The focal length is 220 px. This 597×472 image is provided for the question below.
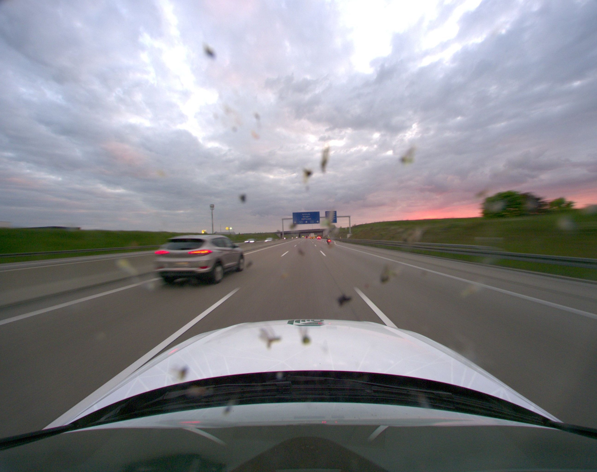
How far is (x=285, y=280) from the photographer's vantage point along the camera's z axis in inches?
305

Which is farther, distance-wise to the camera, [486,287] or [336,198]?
[336,198]

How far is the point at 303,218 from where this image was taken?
245ft

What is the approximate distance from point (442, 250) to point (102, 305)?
1643 centimetres

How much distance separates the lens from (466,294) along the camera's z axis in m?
5.66

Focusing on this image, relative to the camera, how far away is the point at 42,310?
4.85m

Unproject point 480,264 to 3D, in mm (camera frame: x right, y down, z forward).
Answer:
(8928, 1452, 11221)

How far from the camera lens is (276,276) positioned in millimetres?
8706

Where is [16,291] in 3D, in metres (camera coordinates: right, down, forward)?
(-6.86, 1.35, 5.36)

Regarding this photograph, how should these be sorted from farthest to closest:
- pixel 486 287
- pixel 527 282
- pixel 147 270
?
1. pixel 527 282
2. pixel 486 287
3. pixel 147 270

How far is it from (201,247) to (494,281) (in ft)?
30.2

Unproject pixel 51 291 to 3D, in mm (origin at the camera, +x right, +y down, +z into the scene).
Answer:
(-6730, 1516, 5996)

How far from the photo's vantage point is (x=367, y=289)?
247 inches

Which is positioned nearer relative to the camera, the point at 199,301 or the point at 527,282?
the point at 199,301

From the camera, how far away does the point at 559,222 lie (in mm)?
12855

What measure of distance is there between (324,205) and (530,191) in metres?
50.1

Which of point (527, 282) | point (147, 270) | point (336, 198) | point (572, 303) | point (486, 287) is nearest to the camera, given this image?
point (147, 270)

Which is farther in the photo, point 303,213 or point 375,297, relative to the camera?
point 303,213

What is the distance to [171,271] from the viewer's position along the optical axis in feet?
16.4

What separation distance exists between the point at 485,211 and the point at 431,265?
186ft

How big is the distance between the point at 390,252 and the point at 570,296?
1461 centimetres

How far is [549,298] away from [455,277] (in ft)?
9.00

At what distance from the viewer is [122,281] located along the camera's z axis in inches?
171
